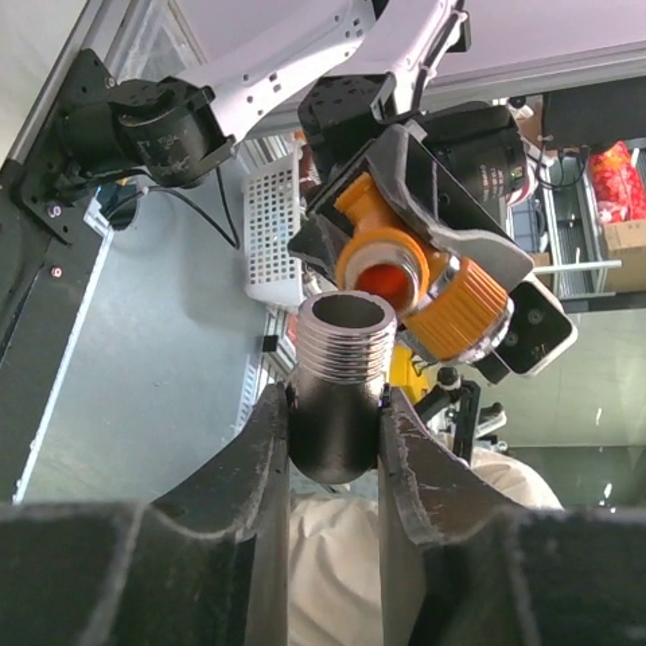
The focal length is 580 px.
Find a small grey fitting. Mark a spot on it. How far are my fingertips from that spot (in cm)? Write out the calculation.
Where the fingertips would meet: at (338, 394), depth ≈ 14.9 cm
Small grey fitting: at (347, 322), depth ≈ 12.9 cm
Ahead = object depth - fingertip depth = 12.9 - 14.9 = -2.0 cm
Right of the fingertips ≈ 0.2 cm
Down from the fingertips ≈ -1.8 cm
Total distance = sqrt(ahead^2 + right^2 + down^2) = sqrt((-2.0)^2 + 0.2^2 + (-1.8)^2) = 2.7 cm
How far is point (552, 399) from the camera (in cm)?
484.2
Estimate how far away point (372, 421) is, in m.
0.125
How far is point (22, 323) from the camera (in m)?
0.474
